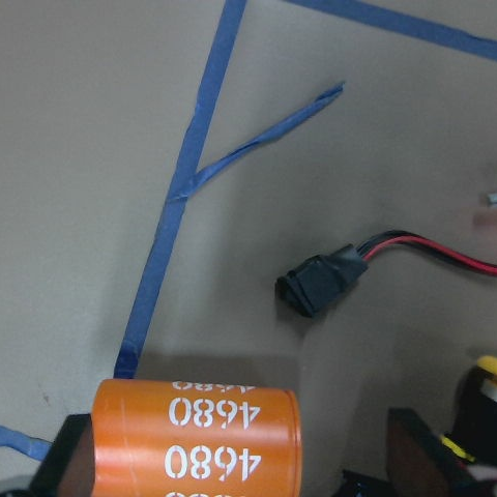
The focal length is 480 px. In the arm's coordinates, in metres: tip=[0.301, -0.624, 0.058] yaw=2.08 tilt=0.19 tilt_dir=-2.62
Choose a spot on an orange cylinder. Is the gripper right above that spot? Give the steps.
Orange cylinder: at (196, 441)
Where the gripper would land: (233, 412)
Offset right in the picture ≈ -0.014 m
Offset up in the picture ≈ -0.008 m
Picture right, in the arm's axes = (cos(yaw), sin(yaw)) = (cos(2.08), sin(2.08)) = (-0.487, 0.873)
Picture up, in the arm's axes = (-sin(yaw), cos(yaw)) = (-0.873, -0.487)
Move = offset right * picture right + offset up * picture up = -0.014 * (-0.487, 0.873) + (-0.008) * (-0.873, -0.487) = (0.014, -0.008) m
Goal = tip + move = (0.301, -0.624) + (0.014, -0.008) = (0.315, -0.632) m
Distance to move = sqrt(0.014^2 + (-0.008)^2) = 0.016 m
Lined up (within 0.02 m)? 0.016 < 0.02, so yes
